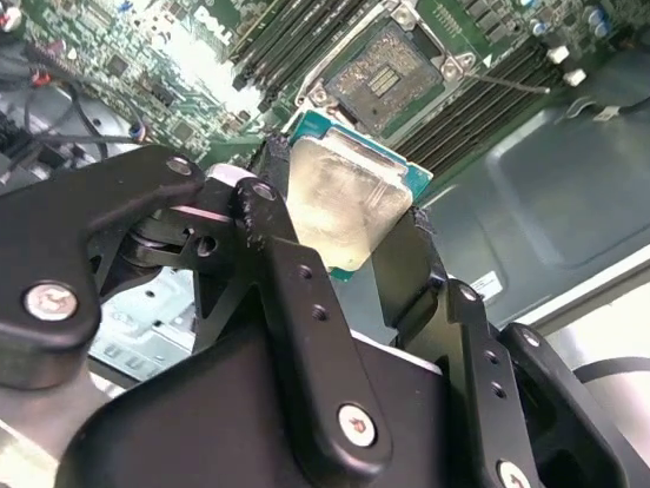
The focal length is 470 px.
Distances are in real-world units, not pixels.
Operator: Estimate the distance that separates point (x=413, y=113) and point (x=50, y=91). A rough figure will do.
Robot: 250 millimetres
Operator: Estimate the distance that separates point (x=67, y=104) and the cpu located at (x=342, y=198). A rough figure will do.
Robot: 260 millimetres
Operator: Estimate the distance that separates point (x=125, y=221) and point (x=138, y=127). A rough figure will do.
Robot: 257 millimetres
Operator: Estimate the distance that separates point (x=488, y=73) and point (x=57, y=380). A rough figure will do.
Robot: 305 millimetres
